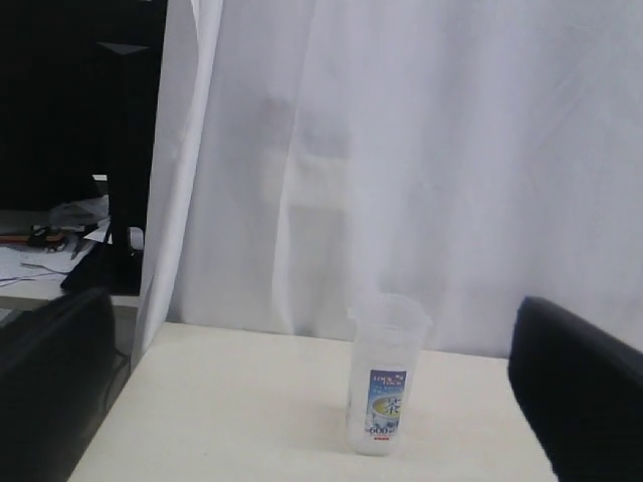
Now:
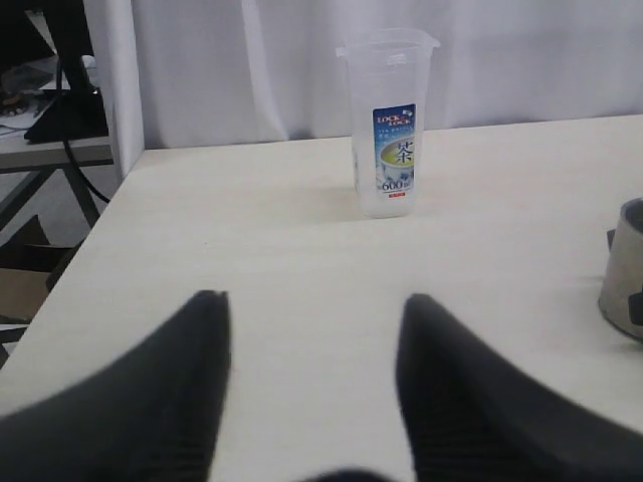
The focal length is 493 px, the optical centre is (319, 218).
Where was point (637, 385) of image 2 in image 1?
out of view
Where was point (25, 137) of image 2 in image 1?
[61, 285]
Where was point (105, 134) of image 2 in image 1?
[136, 295]
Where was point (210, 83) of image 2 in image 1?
[236, 281]
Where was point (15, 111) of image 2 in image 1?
[55, 249]
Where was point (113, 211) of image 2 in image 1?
[127, 395]
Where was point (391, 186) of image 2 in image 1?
[377, 430]
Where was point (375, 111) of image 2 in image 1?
[372, 371]
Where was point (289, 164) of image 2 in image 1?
[291, 366]
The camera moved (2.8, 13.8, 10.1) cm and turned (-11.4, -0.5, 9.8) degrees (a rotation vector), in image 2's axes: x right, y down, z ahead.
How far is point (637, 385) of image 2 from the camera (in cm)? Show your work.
In image 1: out of view, so can't triangulate
Depth ≈ 31.7 cm
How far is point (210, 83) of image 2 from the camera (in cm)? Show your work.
In image 1: (236, 281)
Lens distortion: small
Without the rotation = (236, 281) rotated by (11.4, 0.5, -9.8) degrees = (245, 196)
Parallax in y = 196 - 83 = 113 px
Pixels from centre = 196 - 218 = -22 px
Depth = (focal length · move down - pixels from centre · move ahead) / parallax = (493 · 13.8 - (-22) · 10.1) / 113 = (6803.4 - (-222.2)) / 113 = 7025.6 / 113 = 62.2 cm
